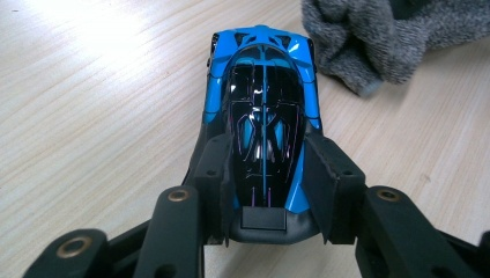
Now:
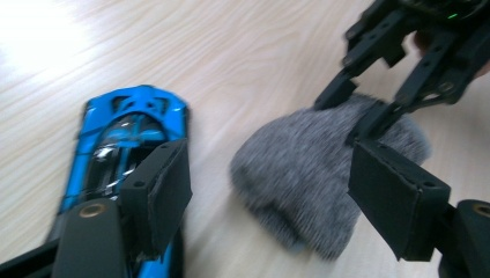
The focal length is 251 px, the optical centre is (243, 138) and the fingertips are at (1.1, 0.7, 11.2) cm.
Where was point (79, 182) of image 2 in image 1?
[217, 99]
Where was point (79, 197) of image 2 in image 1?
[221, 110]
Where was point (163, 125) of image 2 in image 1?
[287, 56]
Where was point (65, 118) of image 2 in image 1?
[186, 57]
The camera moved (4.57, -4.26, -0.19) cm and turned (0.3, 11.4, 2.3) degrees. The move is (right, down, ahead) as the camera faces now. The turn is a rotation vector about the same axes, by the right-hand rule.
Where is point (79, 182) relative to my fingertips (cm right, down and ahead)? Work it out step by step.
Same point in image 1: (217, 99)
Lens distortion: small
Without the rotation = (217, 99) rotated by (-0.3, -11.4, -2.3) degrees = (163, 101)
Parallax in x = 163 - 79 = 84 px
Pixels from centre = 163 - 243 = -80 px
Depth = (focal length * move right - pixels from centre * move ahead) / parallax = (251 * 4.57 - (-80) * (-0.19)) / 84 = (1147.07 - 15.2) / 84 = 1131.87 / 84 = 13.5 cm
Right of the camera: about -9.0 cm
Down from the camera: about 2.4 cm
Offset = (right, down, depth) - fingertips = (-9.0, 2.4, 13.5) - (1.1, 0.7, 11.2) = (-10.1, 1.7, 2.3) cm
Is that point where the fingertips would close? no
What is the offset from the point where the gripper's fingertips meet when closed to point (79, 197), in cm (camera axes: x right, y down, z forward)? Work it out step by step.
Same point in image 1: (221, 110)
Lens distortion: small
Without the rotation = (221, 110) rotated by (-0.3, -11.4, -2.3) degrees = (168, 112)
Parallax in x = 168 - 79 = 89 px
Pixels from centre = 168 - 243 = -75 px
Depth = (focal length * move right - pixels from centre * move ahead) / parallax = (251 * 4.57 - (-75) * (-0.19)) / 89 = (1147.07 - 14.25) / 89 = 1132.82 / 89 = 12.7 cm
Right of the camera = (x - centre x) * depth / focal length = (79 - 243) * 12.7 / 251 = -8.3 cm
Down from the camera = (y - centre y) * depth / focal length = (197 - 138) * 12.7 / 251 = 3.0 cm
Offset = (right, down, depth) - fingertips = (-8.3, 3.0, 12.7) - (1.1, 0.7, 11.2) = (-9.4, 2.3, 1.5) cm
Is that point where the fingertips would close? no
